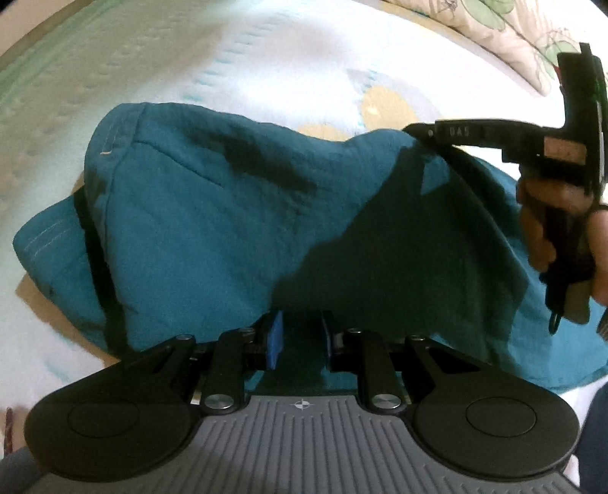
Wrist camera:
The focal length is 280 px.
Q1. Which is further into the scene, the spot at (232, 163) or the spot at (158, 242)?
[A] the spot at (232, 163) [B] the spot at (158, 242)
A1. [A]

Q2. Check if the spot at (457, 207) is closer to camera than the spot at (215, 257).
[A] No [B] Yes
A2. [A]

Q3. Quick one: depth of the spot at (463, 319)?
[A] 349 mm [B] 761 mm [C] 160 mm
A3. [C]

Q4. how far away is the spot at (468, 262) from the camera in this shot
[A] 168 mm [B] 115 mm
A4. [A]

